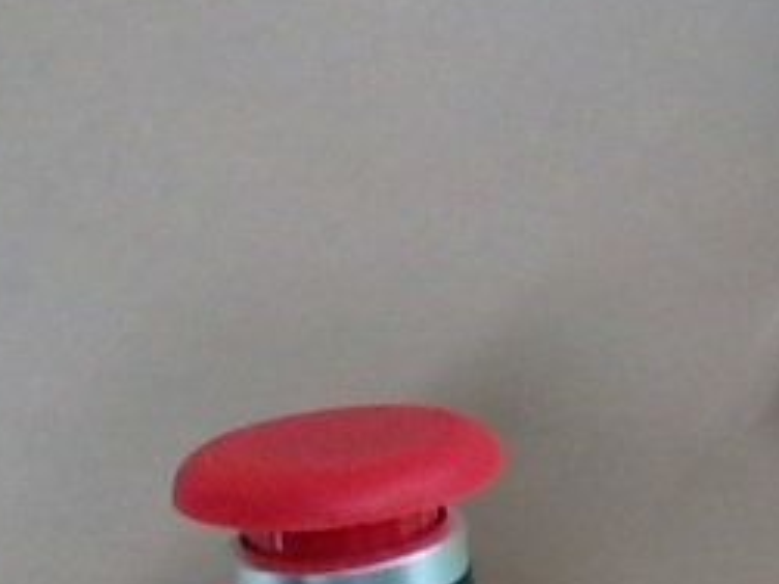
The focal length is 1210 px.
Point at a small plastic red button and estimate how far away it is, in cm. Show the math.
Pixel: (330, 489)
Edges: (175, 502), (493, 473)
Span in pixels = sqrt((493 - 175)^2 + (502 - 473)^2) = 319 px
Physical span: about 3.8 cm
Depth = focal length * physical span / span in pixels = 1210 * 3.8 / 319 = 14.4 cm
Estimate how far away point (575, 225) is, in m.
0.394
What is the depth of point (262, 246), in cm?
39.2
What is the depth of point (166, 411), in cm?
40.3
